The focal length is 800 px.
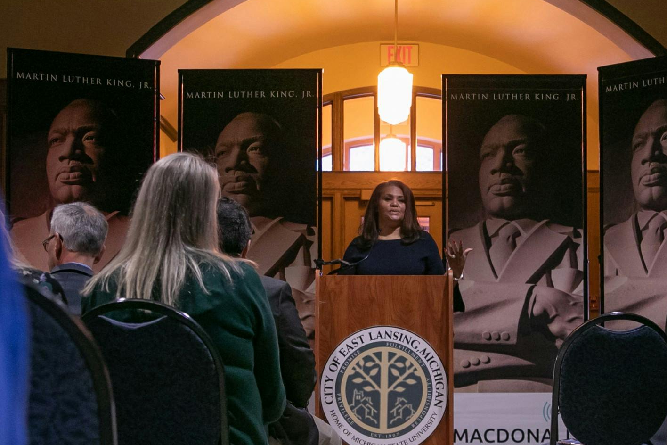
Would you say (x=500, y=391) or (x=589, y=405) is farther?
(x=500, y=391)

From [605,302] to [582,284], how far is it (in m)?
0.17

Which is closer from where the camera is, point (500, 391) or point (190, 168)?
point (190, 168)

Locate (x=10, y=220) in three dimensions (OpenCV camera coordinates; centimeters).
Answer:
(-180, -1, 461)

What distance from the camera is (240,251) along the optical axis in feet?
7.70

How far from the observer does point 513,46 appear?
789 cm

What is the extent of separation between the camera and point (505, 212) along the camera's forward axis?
456 centimetres

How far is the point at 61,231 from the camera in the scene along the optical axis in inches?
121

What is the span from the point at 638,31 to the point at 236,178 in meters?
2.86

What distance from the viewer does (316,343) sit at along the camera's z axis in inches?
135

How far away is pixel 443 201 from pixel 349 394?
5.36 ft

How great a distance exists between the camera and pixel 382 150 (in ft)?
29.3

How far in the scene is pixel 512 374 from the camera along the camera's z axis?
168 inches

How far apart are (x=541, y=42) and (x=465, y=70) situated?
155 cm

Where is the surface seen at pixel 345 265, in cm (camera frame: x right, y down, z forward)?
(6, 21, 383)

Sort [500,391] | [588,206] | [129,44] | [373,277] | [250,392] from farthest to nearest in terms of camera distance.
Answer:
[588,206] → [129,44] → [500,391] → [373,277] → [250,392]

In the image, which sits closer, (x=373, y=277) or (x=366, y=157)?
(x=373, y=277)

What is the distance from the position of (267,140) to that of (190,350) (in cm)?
323

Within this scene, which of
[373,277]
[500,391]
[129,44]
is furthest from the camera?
[129,44]

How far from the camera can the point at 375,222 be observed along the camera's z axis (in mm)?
4299

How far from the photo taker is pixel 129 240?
194cm

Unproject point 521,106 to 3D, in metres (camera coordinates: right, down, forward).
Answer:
(1.08, -0.67, 4.61)

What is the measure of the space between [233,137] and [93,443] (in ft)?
12.6
